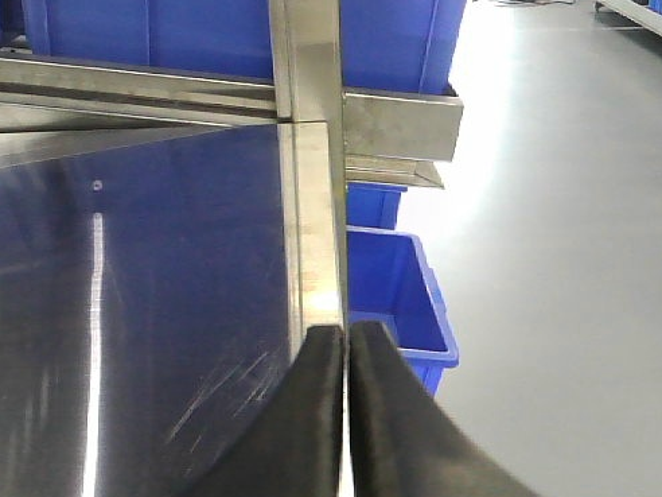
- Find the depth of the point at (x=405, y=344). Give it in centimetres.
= 119.0
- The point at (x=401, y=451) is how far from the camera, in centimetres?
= 7.8
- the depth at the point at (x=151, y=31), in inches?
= 27.3
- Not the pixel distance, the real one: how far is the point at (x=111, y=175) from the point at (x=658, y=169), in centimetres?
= 226.5
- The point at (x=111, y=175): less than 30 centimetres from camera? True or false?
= False
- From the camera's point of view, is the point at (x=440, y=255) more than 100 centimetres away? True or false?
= True
